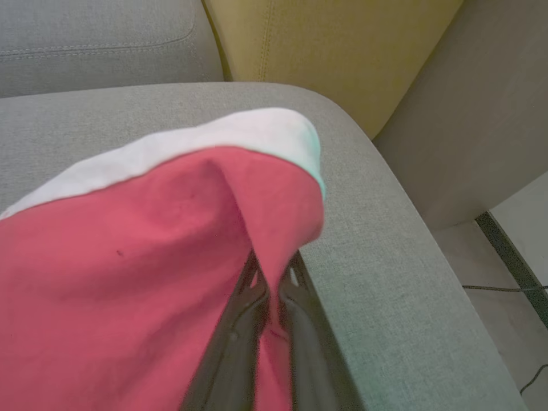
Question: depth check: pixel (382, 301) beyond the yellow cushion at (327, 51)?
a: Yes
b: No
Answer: b: No

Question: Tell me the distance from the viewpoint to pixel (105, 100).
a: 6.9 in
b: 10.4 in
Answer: b: 10.4 in

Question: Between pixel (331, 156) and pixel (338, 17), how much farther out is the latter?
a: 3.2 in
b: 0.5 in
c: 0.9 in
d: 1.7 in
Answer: a: 3.2 in

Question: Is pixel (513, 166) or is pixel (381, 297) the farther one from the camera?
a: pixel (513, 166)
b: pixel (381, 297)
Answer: a: pixel (513, 166)

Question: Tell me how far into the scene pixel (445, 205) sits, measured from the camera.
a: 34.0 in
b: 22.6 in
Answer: b: 22.6 in

